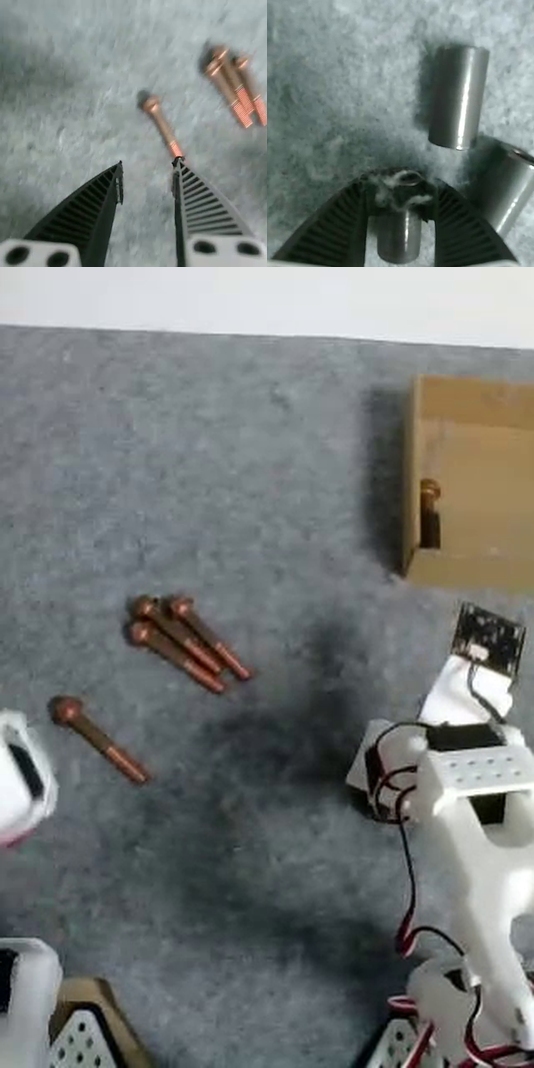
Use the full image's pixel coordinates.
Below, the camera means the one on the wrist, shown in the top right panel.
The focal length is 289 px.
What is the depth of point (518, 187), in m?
0.10
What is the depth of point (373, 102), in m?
0.12
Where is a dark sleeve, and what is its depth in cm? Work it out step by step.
Location: (397, 235)
Edge pixels: (398, 212), (398, 263)
Apparent size = 263 − 212 = 51 px
Real size ≈ 1.9 cm
Depth = focal length × real size / apparent size = 289 × 1.9 / 51 = 10.8 cm
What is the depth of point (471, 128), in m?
0.10
